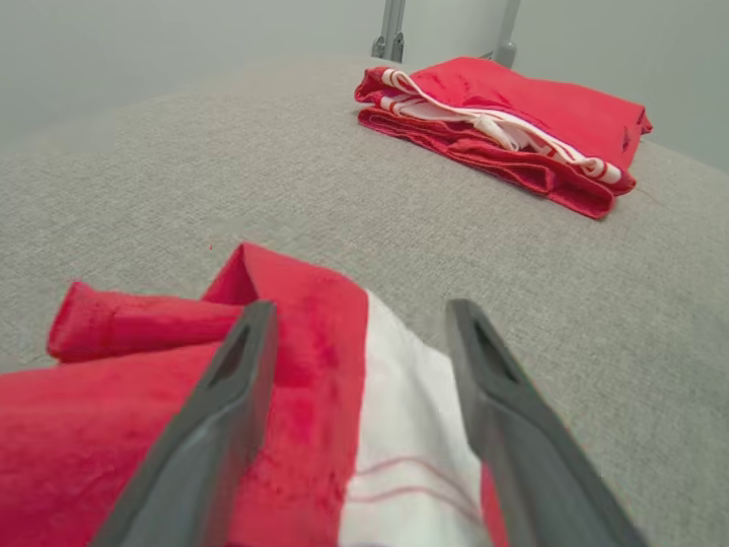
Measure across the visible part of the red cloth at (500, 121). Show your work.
Real size ≈ 18.8 cm
Edge pixels: (365, 74), (629, 166)
Size in the image = sqrt((629 - 365)^2 + (166 - 74)^2) = 280 px
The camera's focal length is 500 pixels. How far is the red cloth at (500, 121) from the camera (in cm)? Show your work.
Depth = focal length * real size / size in the image = 500 * 18.8 / 280 = 33.6 cm
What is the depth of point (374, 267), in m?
0.222
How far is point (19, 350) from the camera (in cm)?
16.0
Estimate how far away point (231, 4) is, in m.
0.755
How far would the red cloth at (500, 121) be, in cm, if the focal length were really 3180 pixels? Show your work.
Depth = focal length * real size / size in the image = 3180 * 18.8 / 280 = 213.5 cm
